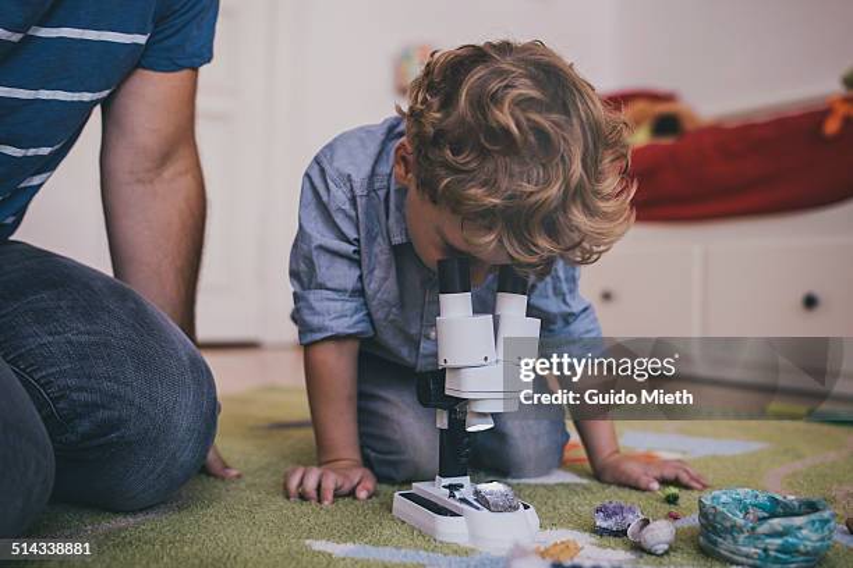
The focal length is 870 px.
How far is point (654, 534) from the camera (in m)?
0.659
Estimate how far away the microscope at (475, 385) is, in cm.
69.2
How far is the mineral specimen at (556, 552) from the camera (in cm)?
63.6
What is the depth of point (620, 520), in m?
0.713
